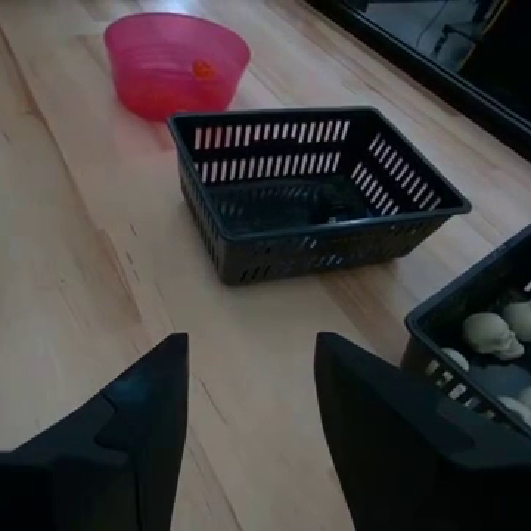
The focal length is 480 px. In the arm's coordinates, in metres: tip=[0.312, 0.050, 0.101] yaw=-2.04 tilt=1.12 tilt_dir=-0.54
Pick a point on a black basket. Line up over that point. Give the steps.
Black basket: pixel (314, 192)
Going straight down, the gripper lands at: (192, 508)
Error right in the image ≈ 0.084 m
Error up in the image ≈ 0.213 m
Image right, in the arm's axes = (cos(yaw), sin(yaw)) = (cos(-2.04), sin(-2.04)) = (-0.452, -0.892)
Image up, in the arm's axes = (-sin(yaw), cos(yaw)) = (0.892, -0.452)
Move = error right * image right + error up * image up = 0.084 * (-0.452, -0.892) + 0.213 * (0.892, -0.452) = (0.152, -0.171) m
New position = tip + move = (0.312, 0.050) + (0.152, -0.171) = (0.464, -0.121) m
Distance to move = sqrt(0.152^2 + (-0.171)^2) = 0.229 m
Lined up to begin with (within 0.02 m)? 0.229 >= 0.02, so no
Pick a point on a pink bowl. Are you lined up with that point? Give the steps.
Pink bowl: pixel (180, 58)
Going straight down, the gripper lands at: (192, 508)
Error right in the image ≈ -0.019 m
Error up in the image ≈ 0.373 m
Image right, in the arm's axes = (cos(yaw), sin(yaw)) = (cos(-2.04), sin(-2.04)) = (-0.452, -0.892)
Image up, in the arm's axes = (-sin(yaw), cos(yaw)) = (0.892, -0.452)
Move = error right * image right + error up * image up = -0.019 * (-0.452, -0.892) + 0.373 * (0.892, -0.452) = (0.341, -0.152) m
New position = tip + move = (0.312, 0.050) + (0.341, -0.152) = (0.653, -0.102) m
Distance to move = sqrt(0.341^2 + (-0.152)^2) = 0.373 m
Lined up (within 0.02 m)? 0.373 >= 0.02, so no
